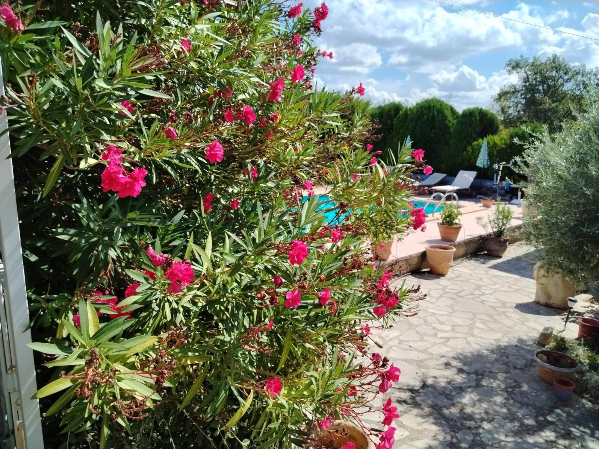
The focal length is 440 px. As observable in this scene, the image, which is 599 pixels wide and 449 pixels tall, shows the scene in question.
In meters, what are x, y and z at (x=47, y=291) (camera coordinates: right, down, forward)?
(-0.76, 0.20, 1.33)

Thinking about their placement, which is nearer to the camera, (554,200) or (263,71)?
(263,71)

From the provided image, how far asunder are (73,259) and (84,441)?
85 centimetres

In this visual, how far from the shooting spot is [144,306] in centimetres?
149

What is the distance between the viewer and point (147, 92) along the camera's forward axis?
1.33m

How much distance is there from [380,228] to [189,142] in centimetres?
142

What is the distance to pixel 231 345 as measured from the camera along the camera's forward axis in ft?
4.66

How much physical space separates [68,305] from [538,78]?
82.6ft

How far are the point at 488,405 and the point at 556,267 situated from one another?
4.86 feet

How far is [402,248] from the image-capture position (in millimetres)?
7020

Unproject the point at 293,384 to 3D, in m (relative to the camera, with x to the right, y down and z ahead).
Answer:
(-0.02, 0.59, 1.61)

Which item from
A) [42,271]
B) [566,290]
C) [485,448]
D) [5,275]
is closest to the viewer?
[5,275]

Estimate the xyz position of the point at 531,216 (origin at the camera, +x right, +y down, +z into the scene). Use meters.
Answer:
(2.31, -0.08, 4.37)

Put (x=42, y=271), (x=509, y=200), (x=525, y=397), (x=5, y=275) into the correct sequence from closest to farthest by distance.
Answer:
(x=5, y=275)
(x=42, y=271)
(x=525, y=397)
(x=509, y=200)

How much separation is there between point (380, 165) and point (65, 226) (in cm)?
165

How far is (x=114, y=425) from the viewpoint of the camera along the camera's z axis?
57.7 inches

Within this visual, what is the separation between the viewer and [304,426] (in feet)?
6.15

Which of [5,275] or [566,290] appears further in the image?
[566,290]

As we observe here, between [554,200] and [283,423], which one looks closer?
[283,423]

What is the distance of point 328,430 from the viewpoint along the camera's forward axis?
193 centimetres

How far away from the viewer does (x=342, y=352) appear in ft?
7.24

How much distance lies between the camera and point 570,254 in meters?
3.86

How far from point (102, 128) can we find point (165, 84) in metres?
0.58
